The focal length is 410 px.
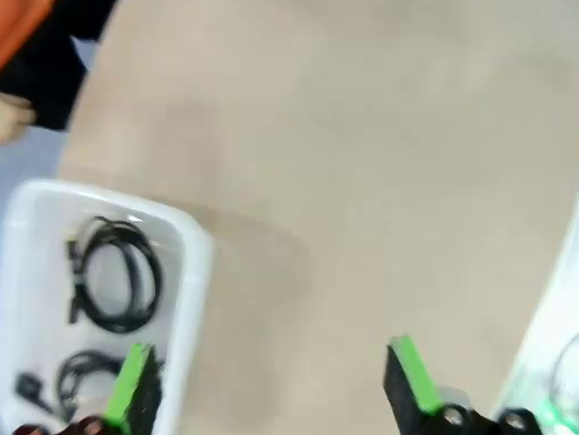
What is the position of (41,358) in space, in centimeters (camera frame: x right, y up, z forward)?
(-29.9, -16.7, 40.7)

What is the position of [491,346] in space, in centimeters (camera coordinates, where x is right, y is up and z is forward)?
(22.4, -13.9, 39.4)

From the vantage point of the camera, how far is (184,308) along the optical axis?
1.042ft

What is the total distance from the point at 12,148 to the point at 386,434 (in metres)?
1.778

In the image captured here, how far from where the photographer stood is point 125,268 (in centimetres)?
40.3

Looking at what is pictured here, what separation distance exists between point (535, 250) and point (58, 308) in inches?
21.66

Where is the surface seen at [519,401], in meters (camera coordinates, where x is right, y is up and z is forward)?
(0.362, -0.279, 0.515)

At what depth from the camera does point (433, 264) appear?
402 millimetres

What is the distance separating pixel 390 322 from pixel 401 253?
73 mm

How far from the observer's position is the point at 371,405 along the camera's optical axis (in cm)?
41.0

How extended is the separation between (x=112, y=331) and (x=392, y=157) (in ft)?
1.165

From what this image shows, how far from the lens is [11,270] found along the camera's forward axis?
0.349 meters

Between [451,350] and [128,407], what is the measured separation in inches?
15.11

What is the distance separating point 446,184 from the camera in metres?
0.400

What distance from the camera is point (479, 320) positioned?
39.6cm

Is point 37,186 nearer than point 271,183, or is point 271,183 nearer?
point 37,186

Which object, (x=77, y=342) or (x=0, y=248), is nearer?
(x=77, y=342)

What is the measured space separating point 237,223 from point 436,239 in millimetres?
208

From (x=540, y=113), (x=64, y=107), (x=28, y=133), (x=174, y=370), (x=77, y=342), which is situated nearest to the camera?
(x=174, y=370)

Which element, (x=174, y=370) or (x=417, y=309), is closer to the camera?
(x=174, y=370)

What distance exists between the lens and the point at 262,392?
0.425 meters

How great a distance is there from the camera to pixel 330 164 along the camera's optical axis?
414mm

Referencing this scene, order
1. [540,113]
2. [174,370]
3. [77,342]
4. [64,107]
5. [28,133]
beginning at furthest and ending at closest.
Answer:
[28,133] → [64,107] → [77,342] → [540,113] → [174,370]
